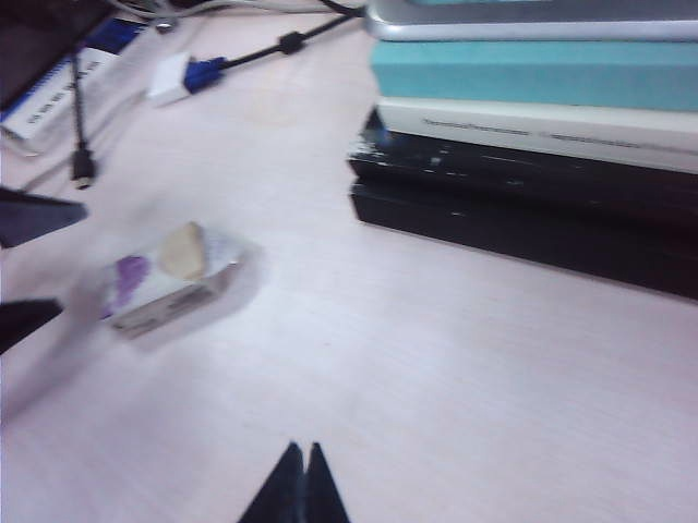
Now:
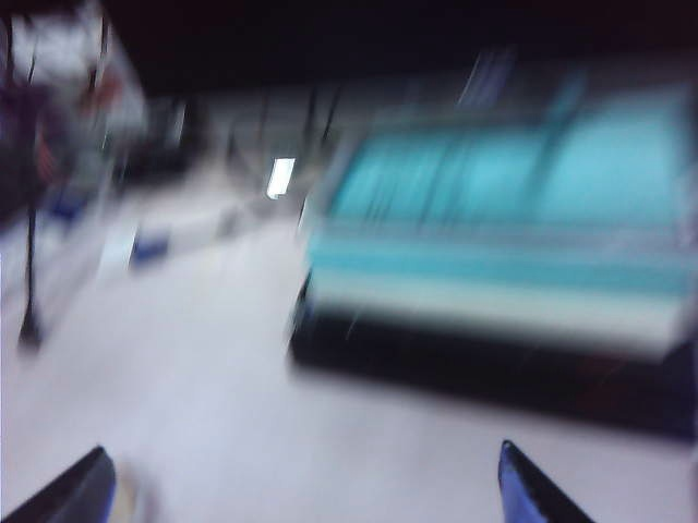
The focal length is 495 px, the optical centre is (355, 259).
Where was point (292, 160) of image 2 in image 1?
out of view
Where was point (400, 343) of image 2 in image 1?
[497, 196]
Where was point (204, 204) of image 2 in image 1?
[263, 21]
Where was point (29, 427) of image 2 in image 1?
[79, 271]
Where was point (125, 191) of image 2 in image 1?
[179, 10]
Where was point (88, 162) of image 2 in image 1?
out of view
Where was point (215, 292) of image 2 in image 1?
[270, 129]
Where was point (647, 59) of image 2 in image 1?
out of view
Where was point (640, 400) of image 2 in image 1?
out of view
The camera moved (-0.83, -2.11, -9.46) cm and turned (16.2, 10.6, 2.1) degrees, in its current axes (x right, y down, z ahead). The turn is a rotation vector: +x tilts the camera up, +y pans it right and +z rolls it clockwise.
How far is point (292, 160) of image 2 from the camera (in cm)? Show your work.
Match in image 1: out of view, so can't triangulate
Depth by eye ≈ 56.8 cm
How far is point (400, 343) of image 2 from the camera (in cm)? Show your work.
Match in image 1: (497, 196)
Lens distortion: small
Without the rotation = (497, 196) rotated by (-16.2, -10.6, -2.1) degrees = (402, 334)
Parallax in y = 334 - 343 = -9 px, too small to triangulate
Depth by eye ≈ 36.4 cm
